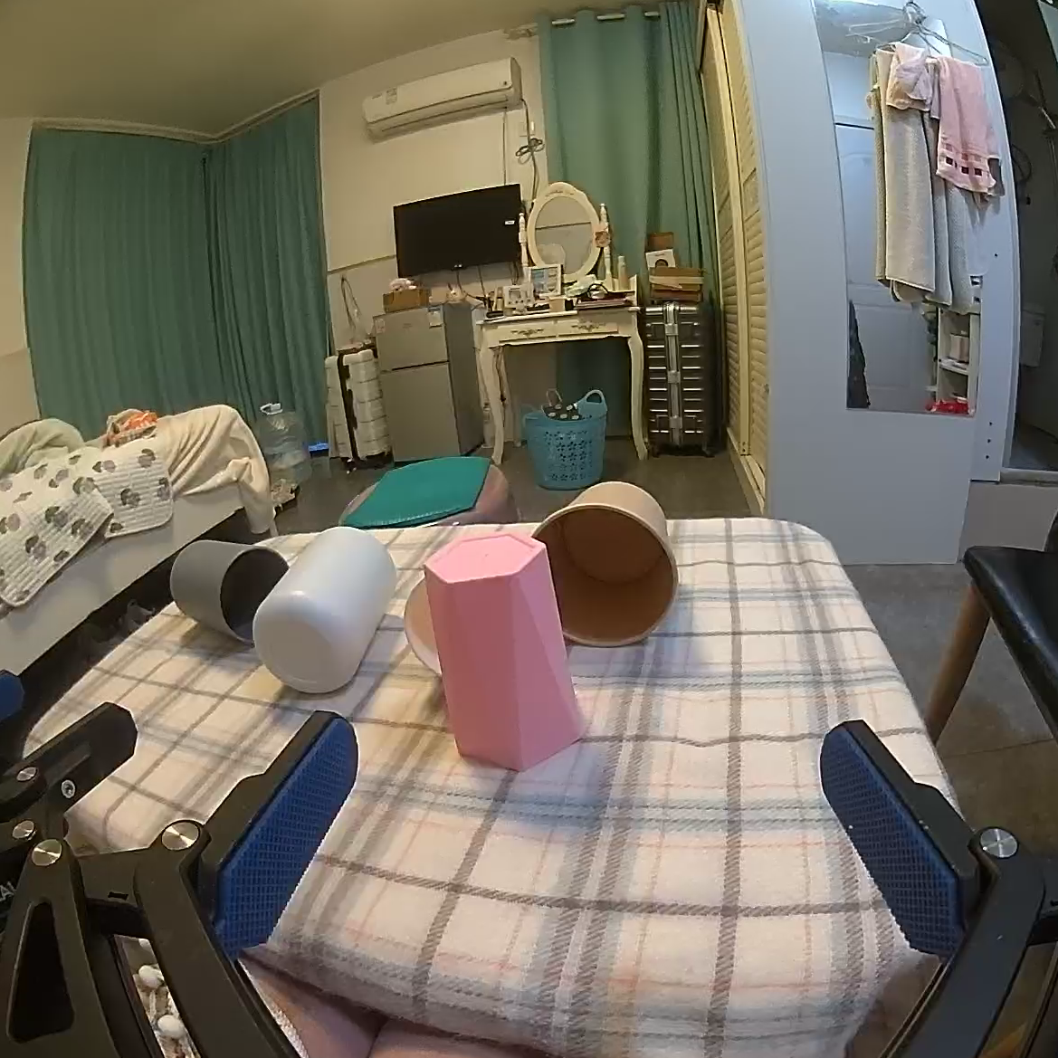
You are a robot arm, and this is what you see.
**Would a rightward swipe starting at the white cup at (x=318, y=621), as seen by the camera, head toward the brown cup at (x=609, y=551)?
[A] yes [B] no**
A

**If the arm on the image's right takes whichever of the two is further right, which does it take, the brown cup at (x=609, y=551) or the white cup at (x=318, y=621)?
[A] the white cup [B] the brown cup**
B

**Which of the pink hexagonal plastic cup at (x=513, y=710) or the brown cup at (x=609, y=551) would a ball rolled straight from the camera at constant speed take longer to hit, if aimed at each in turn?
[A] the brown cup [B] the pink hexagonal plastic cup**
A

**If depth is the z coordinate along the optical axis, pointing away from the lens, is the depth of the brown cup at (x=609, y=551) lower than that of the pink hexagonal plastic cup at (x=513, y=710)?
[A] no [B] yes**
A

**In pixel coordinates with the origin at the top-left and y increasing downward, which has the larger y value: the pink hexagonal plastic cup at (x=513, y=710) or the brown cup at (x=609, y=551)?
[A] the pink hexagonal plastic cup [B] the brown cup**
A

